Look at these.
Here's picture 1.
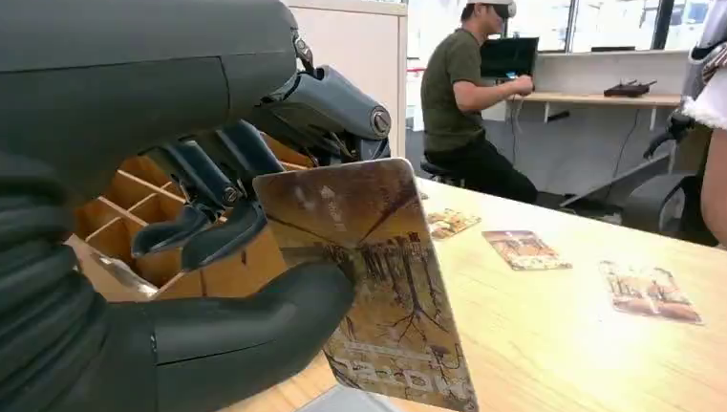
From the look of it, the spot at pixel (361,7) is 498 mm from the camera.
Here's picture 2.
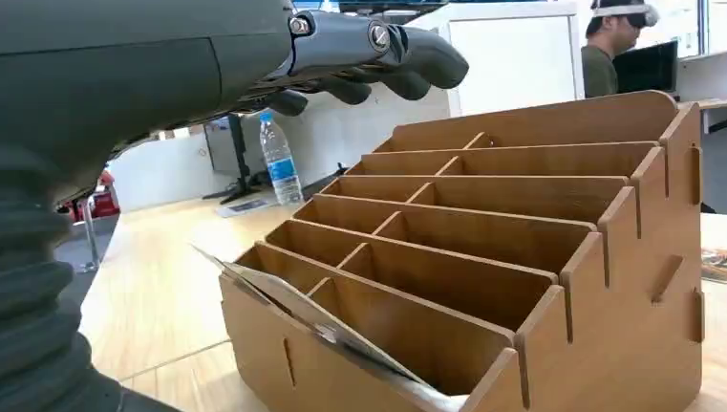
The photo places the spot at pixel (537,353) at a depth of 113 mm.
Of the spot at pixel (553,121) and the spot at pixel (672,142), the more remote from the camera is the spot at pixel (553,121).
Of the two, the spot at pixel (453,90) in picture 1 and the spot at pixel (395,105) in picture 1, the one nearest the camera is the spot at pixel (395,105) in picture 1.
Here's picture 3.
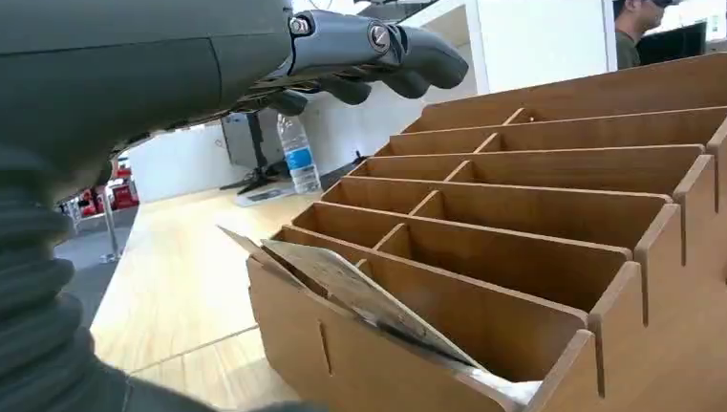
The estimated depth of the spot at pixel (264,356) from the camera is 264 mm.
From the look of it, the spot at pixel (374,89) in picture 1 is 542 mm from the camera.
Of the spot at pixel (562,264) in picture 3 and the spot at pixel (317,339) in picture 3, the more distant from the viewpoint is the spot at pixel (317,339) in picture 3.
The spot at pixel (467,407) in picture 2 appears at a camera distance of 100 mm.
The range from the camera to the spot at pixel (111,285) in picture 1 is 206 mm.
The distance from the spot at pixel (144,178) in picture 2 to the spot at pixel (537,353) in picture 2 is 1631 mm.
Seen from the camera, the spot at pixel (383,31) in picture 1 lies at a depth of 528 mm.
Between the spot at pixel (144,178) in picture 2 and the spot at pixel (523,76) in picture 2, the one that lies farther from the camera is the spot at pixel (144,178) in picture 2.
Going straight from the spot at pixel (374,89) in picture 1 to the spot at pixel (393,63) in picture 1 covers 46 mm.
